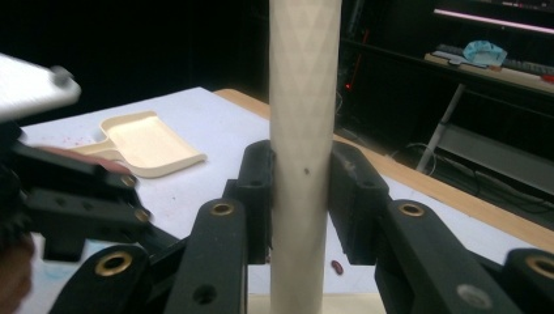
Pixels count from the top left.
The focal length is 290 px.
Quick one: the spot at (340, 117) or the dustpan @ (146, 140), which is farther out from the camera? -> the spot at (340, 117)
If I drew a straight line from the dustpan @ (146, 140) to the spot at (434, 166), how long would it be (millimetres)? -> around 1512 millimetres
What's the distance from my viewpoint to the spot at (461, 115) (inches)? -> around 58 inches
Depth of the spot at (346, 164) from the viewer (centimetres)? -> around 9 centimetres
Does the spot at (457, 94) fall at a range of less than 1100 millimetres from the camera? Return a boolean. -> false
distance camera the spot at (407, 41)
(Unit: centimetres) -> around 159 centimetres
